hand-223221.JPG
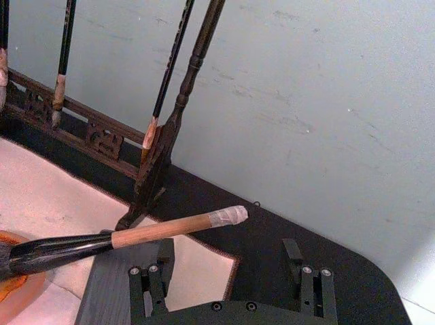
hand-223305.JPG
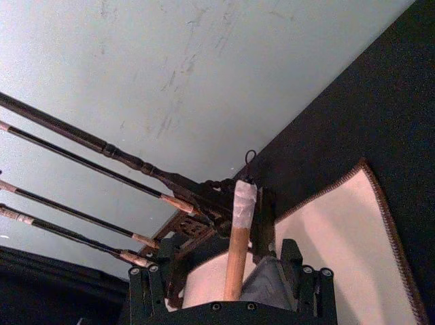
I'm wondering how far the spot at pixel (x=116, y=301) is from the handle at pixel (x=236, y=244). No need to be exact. around 102 centimetres
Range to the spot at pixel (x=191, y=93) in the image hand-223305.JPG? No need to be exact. around 39 centimetres
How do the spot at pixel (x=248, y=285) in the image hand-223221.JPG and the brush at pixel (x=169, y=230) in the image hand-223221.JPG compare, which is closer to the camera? the brush at pixel (x=169, y=230) in the image hand-223221.JPG
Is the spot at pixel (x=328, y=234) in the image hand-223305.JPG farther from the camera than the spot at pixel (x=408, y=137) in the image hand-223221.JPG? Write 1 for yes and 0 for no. 0
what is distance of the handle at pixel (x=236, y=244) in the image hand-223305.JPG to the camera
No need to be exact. around 19 centimetres
